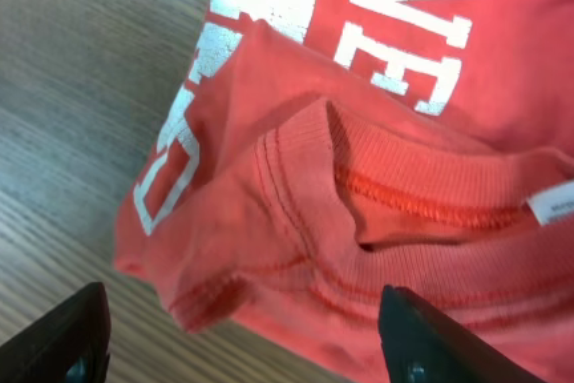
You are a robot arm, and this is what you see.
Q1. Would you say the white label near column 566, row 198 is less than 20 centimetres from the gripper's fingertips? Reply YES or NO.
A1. YES

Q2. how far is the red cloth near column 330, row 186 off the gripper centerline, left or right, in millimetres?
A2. right 22 millimetres

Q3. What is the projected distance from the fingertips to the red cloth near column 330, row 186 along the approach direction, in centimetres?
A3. 3.7 centimetres

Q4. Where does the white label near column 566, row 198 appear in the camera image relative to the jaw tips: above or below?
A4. above

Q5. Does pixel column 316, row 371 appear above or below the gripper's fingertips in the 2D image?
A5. below

